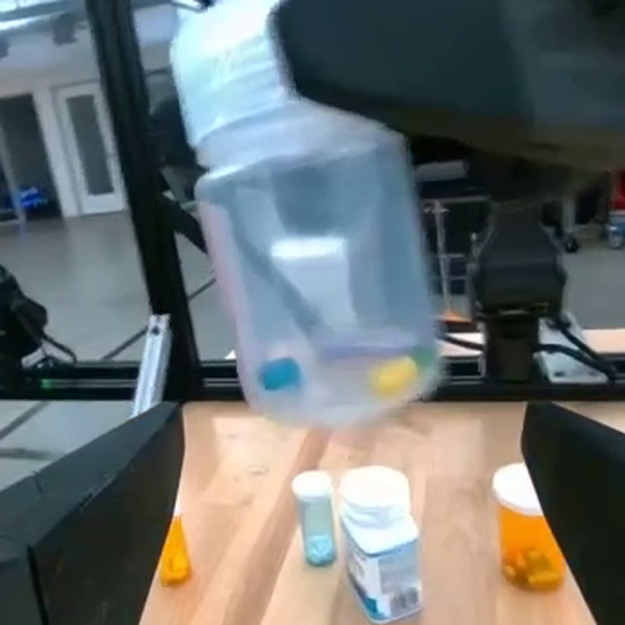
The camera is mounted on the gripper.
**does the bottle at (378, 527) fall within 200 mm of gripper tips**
No

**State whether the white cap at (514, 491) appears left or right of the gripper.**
right

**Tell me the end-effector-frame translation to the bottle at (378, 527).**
36 mm to the right; 170 mm down; 174 mm forward

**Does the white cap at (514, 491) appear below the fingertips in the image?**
Yes

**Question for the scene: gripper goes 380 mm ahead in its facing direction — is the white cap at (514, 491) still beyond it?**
No

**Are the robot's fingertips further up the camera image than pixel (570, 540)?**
Yes

